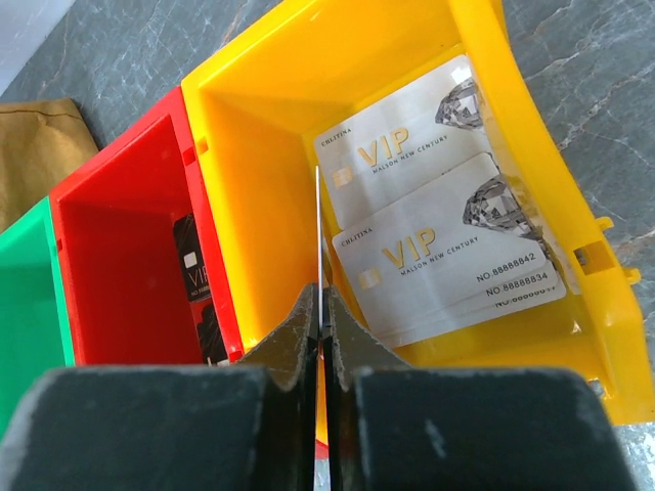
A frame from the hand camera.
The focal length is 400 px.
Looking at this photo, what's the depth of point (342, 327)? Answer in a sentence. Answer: Point (342, 327) lies at roughly 10cm from the camera.
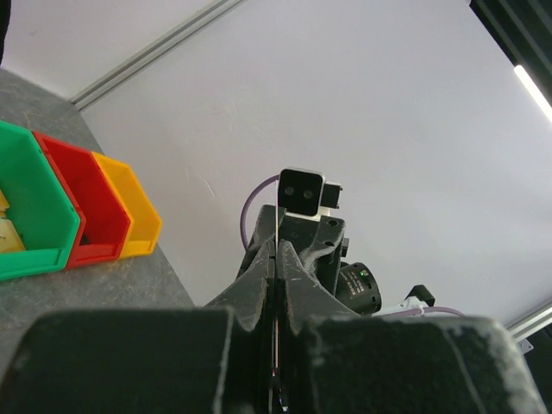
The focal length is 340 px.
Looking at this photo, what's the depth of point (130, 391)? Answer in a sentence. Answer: Point (130, 391) lies at roughly 3cm from the camera.
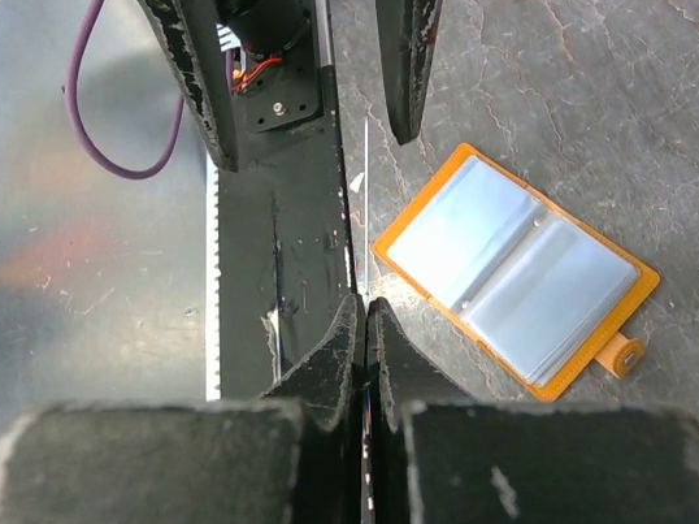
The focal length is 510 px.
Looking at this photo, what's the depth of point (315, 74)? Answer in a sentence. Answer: Point (315, 74) lies at roughly 43cm from the camera.
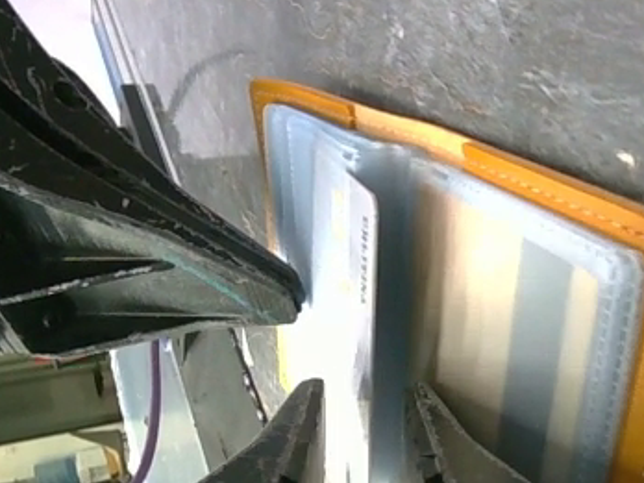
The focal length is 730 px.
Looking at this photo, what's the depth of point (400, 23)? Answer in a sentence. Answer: Point (400, 23) lies at roughly 16cm from the camera.
